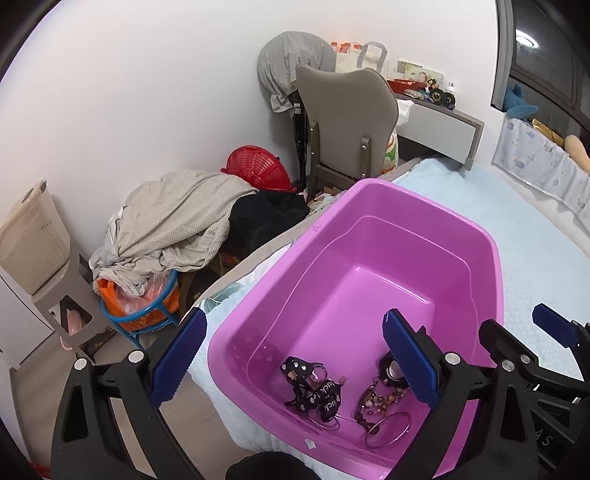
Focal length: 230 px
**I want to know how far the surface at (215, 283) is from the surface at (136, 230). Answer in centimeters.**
49.0

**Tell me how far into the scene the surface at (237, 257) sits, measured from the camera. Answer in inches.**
32.4

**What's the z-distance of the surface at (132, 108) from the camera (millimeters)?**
617

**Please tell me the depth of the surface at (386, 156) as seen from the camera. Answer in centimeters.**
81.2

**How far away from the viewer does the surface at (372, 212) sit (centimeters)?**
36.5

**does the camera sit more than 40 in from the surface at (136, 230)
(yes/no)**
no

